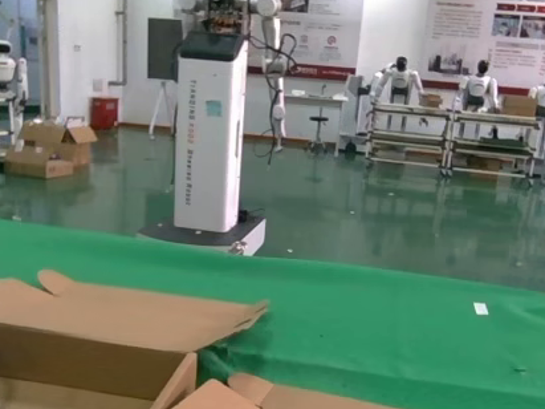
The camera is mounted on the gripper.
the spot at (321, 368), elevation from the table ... 0 cm
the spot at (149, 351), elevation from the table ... 4 cm
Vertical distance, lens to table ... 27 cm
